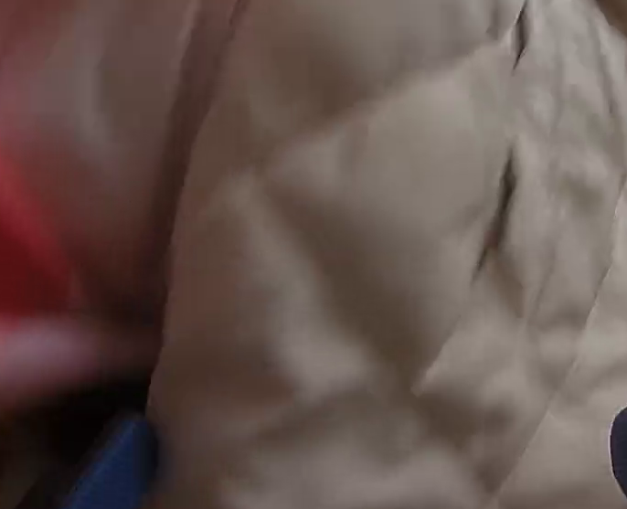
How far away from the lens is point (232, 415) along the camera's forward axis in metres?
0.100

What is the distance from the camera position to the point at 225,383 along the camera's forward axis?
9.9 centimetres

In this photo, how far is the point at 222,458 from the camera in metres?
0.100

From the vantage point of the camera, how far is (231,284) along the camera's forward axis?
0.097m

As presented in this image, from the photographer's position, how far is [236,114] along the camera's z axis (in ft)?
0.328

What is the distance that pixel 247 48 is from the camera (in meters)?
0.099

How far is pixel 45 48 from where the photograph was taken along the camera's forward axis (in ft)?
0.276

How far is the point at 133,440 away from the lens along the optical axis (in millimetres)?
97
